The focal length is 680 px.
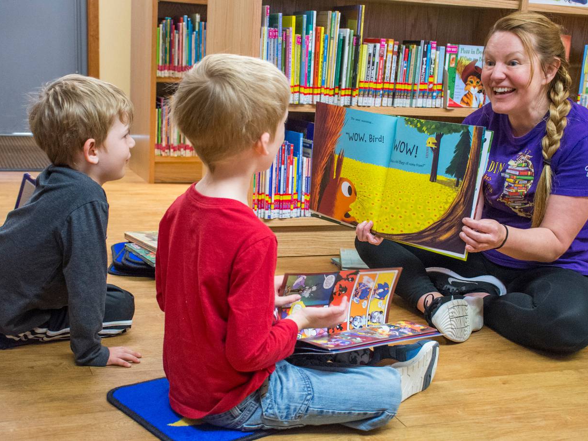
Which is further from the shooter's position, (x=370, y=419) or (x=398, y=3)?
(x=398, y=3)

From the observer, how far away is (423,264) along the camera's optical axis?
202cm

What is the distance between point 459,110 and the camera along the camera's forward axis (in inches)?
100

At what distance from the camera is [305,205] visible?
2.42 m

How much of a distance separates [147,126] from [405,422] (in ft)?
8.75

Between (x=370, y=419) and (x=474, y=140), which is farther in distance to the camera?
(x=474, y=140)

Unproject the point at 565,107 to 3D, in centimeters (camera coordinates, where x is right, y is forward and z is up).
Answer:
(67, 169, 28)

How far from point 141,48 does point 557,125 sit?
8.45 ft

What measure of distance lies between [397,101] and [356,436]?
4.92ft

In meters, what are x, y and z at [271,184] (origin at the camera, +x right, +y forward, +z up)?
(-0.08, 2.33, 0.13)

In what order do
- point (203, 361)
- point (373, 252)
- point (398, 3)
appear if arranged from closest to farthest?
1. point (203, 361)
2. point (373, 252)
3. point (398, 3)

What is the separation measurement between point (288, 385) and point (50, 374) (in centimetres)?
55

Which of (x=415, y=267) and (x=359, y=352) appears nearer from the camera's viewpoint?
(x=359, y=352)

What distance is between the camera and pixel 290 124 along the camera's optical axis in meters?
2.52

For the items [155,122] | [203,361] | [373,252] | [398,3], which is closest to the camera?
[203,361]

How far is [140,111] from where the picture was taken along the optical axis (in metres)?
3.74

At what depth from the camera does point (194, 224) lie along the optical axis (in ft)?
3.51

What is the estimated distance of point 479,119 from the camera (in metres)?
1.91

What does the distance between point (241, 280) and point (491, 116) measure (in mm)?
1126

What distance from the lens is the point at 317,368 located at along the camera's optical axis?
1.27m

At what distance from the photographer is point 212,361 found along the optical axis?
1.09 m

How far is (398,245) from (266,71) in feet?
3.60

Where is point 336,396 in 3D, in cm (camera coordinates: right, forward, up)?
(7, 119, -31)
